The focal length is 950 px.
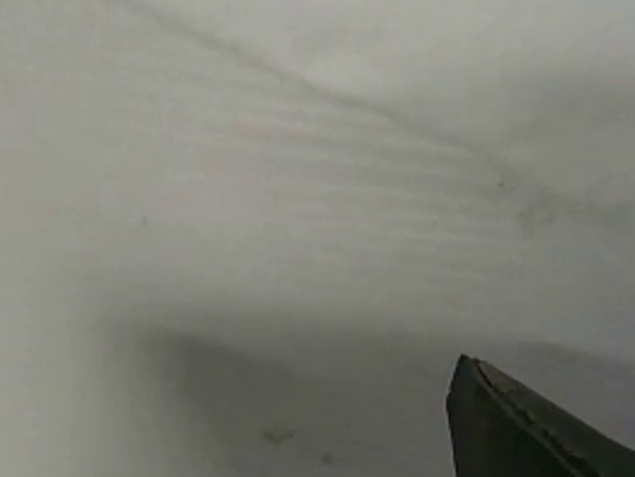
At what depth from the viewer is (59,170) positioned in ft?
0.633

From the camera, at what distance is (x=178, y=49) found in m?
0.179

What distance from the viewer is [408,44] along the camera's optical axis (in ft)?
0.550

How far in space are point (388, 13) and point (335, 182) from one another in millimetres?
32

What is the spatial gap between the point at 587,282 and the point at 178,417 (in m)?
0.090

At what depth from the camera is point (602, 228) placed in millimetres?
169

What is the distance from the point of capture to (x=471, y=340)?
182 mm

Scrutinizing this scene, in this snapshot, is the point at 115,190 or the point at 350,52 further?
the point at 115,190

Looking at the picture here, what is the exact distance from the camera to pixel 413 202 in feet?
0.578

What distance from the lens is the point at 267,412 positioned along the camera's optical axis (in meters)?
0.198

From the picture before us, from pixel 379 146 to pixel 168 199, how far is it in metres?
0.044

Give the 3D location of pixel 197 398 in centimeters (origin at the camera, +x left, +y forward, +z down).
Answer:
(2.6, 20.2, 3.4)

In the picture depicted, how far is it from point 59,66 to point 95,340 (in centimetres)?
5.9

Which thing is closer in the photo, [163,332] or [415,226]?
[415,226]

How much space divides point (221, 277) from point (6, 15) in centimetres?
6.7

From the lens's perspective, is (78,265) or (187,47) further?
(78,265)

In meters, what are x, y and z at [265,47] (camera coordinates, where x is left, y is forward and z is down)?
(0.010, 0.174, -0.035)

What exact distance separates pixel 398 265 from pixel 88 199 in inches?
2.56

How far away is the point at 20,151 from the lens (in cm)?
19.4

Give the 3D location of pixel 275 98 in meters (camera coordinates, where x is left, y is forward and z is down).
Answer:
(0.008, 0.177, -0.026)

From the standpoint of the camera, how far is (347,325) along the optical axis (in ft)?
0.614
